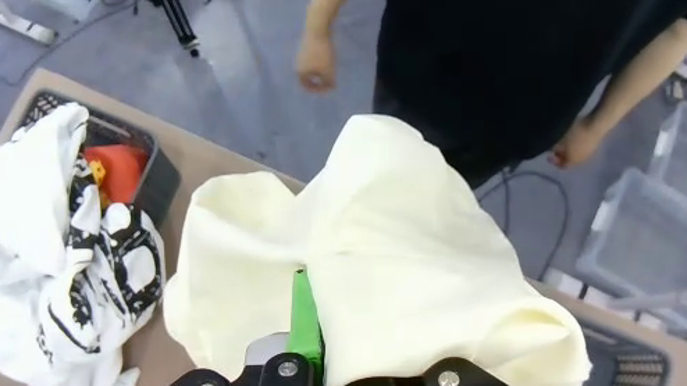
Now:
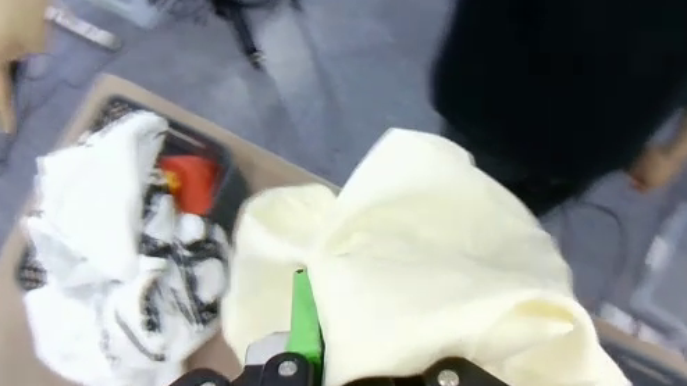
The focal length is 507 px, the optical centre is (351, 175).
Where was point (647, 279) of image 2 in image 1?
[592, 243]
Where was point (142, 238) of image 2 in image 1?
[69, 230]
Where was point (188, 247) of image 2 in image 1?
[115, 237]
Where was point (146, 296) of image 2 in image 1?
[76, 288]
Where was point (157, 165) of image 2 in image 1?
[81, 156]
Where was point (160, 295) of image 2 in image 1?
[91, 286]
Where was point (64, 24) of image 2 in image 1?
[3, 22]
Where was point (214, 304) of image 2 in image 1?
[147, 293]
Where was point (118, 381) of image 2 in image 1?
[57, 376]
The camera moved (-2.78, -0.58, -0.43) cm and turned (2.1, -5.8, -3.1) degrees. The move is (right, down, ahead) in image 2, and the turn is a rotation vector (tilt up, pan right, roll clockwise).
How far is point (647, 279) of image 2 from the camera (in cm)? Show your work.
Match in image 1: (592, 243)
Lens distortion: too large to triangulate
Estimated depth ≈ 136.7 cm
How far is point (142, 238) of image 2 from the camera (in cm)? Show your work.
Match in image 1: (69, 230)
Lens distortion: too large to triangulate
Estimated depth ≈ 49.6 cm
